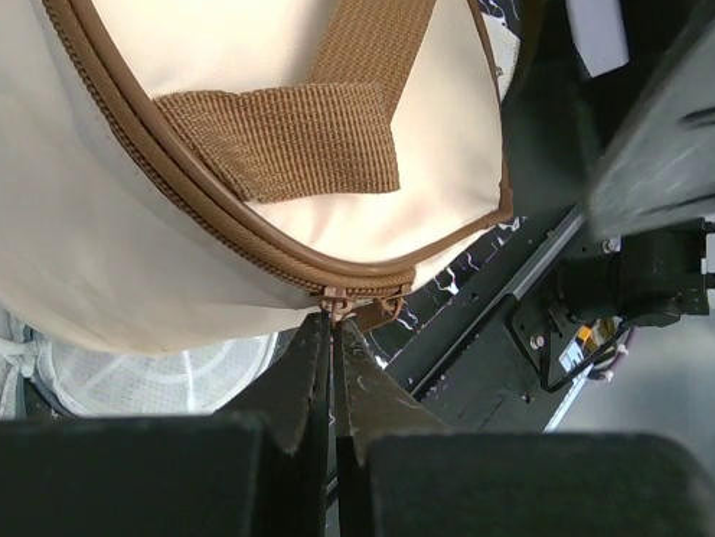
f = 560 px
For this image, determine the depth of point column 326, row 313.
Answer: 13.8 cm
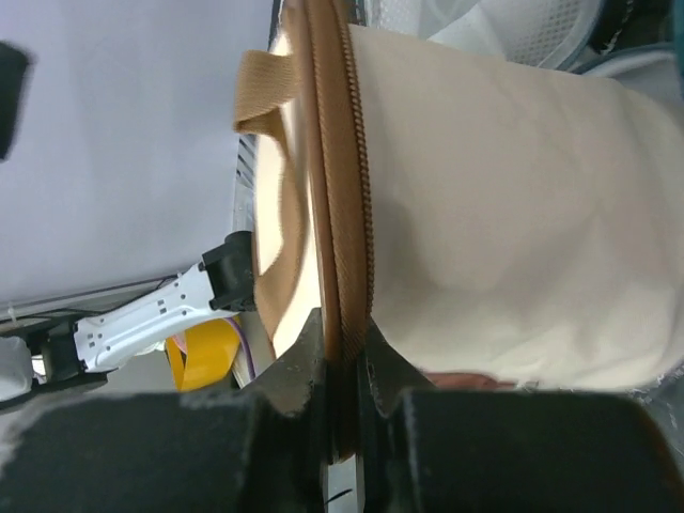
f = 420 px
For this image, determine the depth of point column 323, row 366.
Answer: 9.3 cm
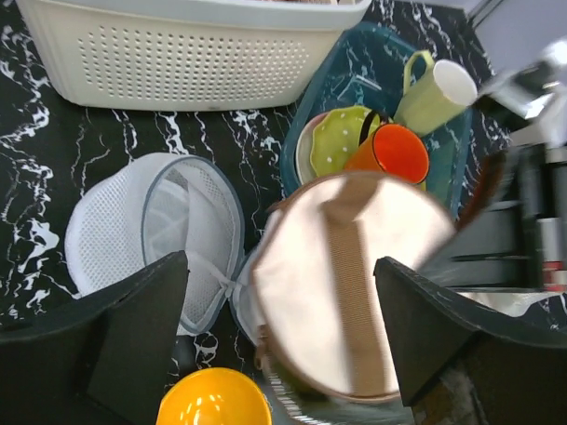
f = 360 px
For this image, determine the depth of point column 58, row 31.
Answer: 33.6 cm
